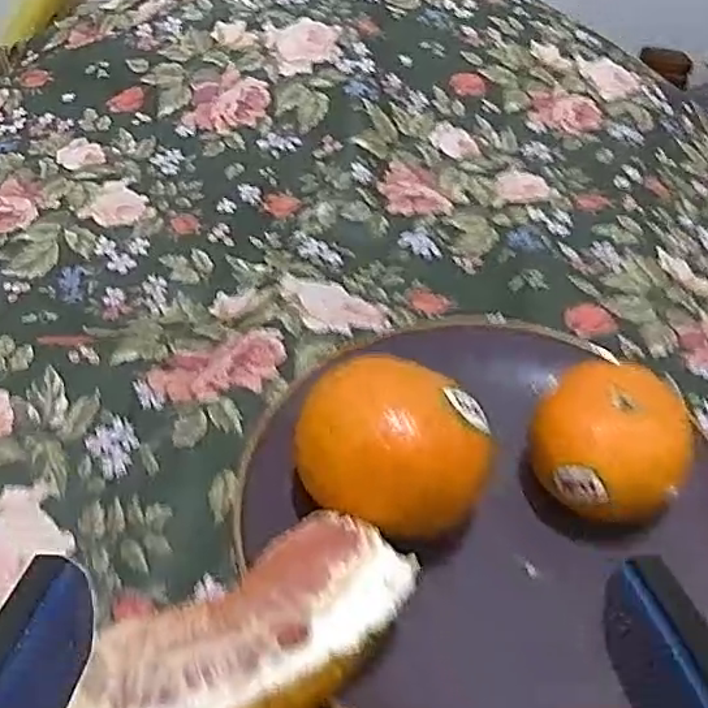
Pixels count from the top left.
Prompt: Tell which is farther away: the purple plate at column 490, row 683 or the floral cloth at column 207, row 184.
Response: The floral cloth, by depth.

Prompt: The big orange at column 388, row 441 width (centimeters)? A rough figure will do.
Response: 6 cm or so.

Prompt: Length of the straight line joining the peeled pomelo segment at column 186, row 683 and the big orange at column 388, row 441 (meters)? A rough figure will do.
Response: They're about 0.09 m apart.

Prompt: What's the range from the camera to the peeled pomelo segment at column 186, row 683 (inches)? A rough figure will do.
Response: Looks like 8 in.

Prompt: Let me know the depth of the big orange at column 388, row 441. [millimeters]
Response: The camera is 246 mm from the big orange at column 388, row 441.

